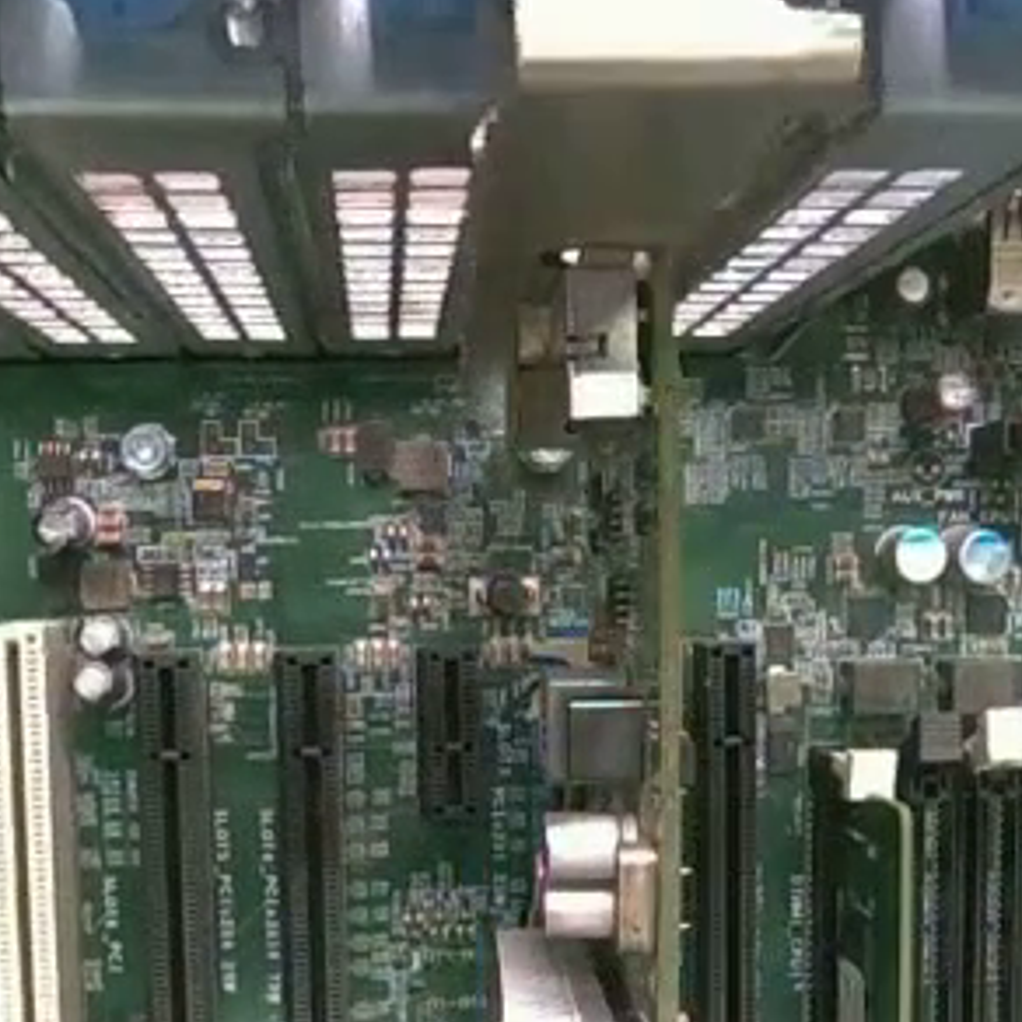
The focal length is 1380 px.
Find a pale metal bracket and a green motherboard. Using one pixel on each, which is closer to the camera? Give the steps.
Pale metal bracket: at (673, 26), depth ~ 9.1 cm
Green motherboard: at (299, 523), depth ~ 20.5 cm
Depths: 9.1 < 20.5
Answer: pale metal bracket
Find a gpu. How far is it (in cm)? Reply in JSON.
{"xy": [593, 866], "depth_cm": 13.6}
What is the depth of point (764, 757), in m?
0.211
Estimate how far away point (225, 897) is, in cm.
20.7
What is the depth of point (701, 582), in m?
0.208
